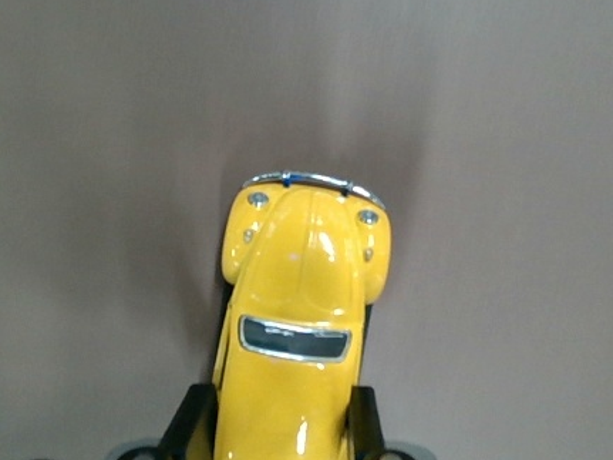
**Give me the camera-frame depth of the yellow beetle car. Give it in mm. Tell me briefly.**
Around 140 mm.

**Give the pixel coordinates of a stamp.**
I can't tell, because I don't see any stamp.

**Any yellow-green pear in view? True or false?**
false

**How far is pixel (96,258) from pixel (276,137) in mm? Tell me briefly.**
roughly 64 mm

